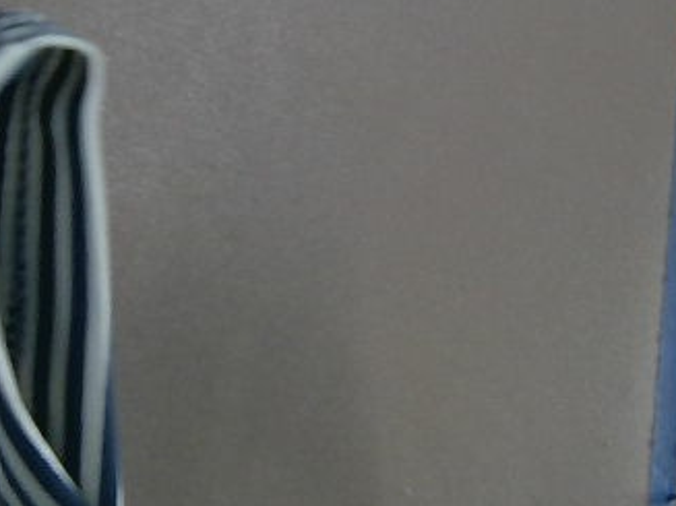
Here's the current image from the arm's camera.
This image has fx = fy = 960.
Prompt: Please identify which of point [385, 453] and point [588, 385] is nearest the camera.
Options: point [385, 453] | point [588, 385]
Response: point [385, 453]

